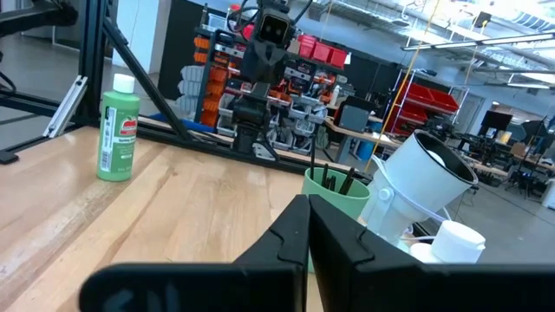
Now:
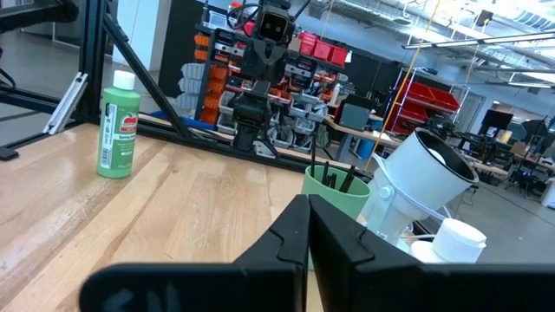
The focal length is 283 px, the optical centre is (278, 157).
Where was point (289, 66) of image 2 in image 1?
[288, 69]
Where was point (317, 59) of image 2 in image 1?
[317, 61]
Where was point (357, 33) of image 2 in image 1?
[357, 35]
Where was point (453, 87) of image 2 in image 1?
[453, 89]
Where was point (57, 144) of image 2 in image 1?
[57, 147]
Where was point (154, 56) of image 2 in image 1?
[154, 58]
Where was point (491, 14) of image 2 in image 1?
[489, 15]
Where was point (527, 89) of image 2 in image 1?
[526, 90]
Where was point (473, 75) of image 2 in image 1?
[472, 76]
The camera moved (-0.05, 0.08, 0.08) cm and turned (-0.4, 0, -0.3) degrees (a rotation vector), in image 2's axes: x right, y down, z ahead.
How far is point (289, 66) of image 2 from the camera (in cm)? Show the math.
Match in image 1: (288, 69)
Lens distortion: small
Without the rotation = (288, 69) rotated by (0.4, 0, 0.3) degrees = (288, 67)
Disparity in x = 288 - 289 = -1 px, too small to triangulate
Estimated depth ≈ 211.7 cm
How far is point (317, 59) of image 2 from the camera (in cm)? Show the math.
Match in image 1: (317, 61)
Lens distortion: small
Without the rotation = (317, 61) rotated by (0.4, 0, 0.3) degrees = (318, 59)
Disparity in x = 318 - 317 = 1 px, too small to triangulate
Estimated depth ≈ 209.0 cm
